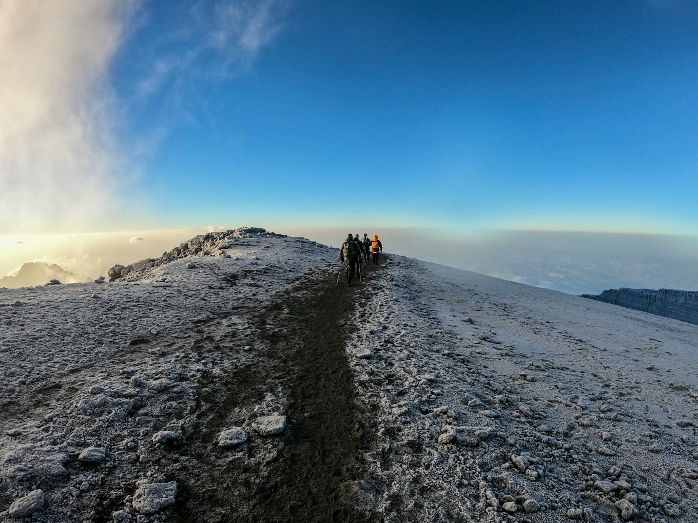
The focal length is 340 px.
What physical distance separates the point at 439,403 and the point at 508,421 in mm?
1219

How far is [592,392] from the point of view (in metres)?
7.82

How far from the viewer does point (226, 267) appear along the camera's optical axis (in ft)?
61.5

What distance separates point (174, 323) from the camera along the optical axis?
1061 centimetres

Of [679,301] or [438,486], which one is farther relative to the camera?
[679,301]

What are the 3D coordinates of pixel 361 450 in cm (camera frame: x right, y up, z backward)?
(19, -290, -521)

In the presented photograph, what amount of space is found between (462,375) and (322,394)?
3.39 meters

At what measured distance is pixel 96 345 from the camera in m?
8.47

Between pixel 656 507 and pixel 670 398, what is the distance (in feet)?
17.2

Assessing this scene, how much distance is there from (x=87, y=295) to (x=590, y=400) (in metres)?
14.8

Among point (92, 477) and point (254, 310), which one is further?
point (254, 310)

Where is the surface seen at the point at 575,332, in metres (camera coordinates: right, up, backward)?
(9.41, -2.97, -13.97)

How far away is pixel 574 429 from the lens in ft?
19.7

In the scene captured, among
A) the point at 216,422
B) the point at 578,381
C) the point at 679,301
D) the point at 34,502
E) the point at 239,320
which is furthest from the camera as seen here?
the point at 679,301

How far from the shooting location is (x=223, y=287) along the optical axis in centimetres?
1529

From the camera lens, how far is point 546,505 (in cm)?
417

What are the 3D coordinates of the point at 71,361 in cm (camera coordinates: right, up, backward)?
(-610, -222, -751)

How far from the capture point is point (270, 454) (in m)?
5.06

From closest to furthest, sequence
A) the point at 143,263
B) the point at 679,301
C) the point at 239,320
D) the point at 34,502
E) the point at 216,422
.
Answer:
the point at 34,502, the point at 216,422, the point at 239,320, the point at 143,263, the point at 679,301

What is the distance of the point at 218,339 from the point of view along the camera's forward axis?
9.61 metres

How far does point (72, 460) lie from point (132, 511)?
4.51 feet

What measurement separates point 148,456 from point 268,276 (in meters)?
14.1

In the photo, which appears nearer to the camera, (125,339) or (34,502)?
(34,502)
